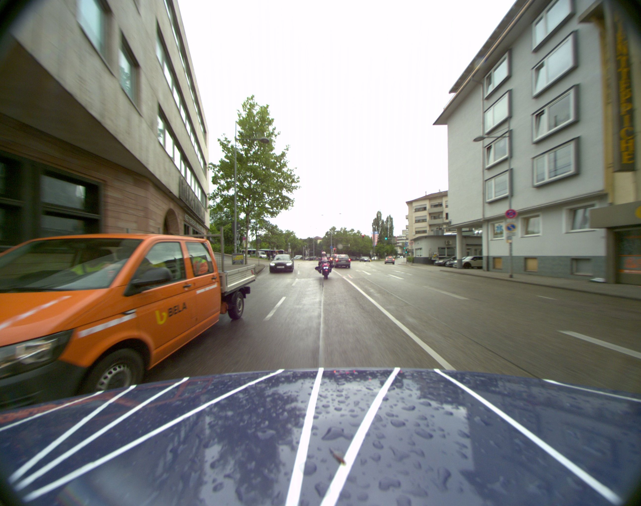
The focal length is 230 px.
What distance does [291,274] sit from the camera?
18.0 meters

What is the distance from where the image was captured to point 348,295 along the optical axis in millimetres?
8691

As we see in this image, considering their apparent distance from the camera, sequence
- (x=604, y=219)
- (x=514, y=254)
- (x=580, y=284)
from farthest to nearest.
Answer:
1. (x=514, y=254)
2. (x=580, y=284)
3. (x=604, y=219)

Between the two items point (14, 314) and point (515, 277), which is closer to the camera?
point (14, 314)

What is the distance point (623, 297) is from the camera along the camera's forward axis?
8070mm

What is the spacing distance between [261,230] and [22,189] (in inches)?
1528

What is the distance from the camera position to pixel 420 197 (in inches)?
2318

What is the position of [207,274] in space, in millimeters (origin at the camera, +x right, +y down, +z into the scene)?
(-2142, 348, 4225)

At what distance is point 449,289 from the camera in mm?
9687

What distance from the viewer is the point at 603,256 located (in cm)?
1071

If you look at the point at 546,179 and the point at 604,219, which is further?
the point at 546,179

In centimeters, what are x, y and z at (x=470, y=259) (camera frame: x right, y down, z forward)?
(1587, 38, 2402)

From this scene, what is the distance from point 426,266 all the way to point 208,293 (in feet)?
91.3

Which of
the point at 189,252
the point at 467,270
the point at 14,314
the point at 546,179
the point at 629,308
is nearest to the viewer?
the point at 14,314

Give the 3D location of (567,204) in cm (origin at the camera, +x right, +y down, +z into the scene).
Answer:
(1334, -279, 1223)

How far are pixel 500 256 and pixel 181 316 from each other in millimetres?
20900

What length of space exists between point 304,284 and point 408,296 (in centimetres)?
588

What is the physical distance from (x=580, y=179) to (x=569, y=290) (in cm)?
600

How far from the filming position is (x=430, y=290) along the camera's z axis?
9337 mm

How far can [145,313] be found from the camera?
2.60 metres

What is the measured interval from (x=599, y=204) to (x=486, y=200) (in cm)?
758

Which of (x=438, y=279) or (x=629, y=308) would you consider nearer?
(x=629, y=308)

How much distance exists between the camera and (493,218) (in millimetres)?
17518
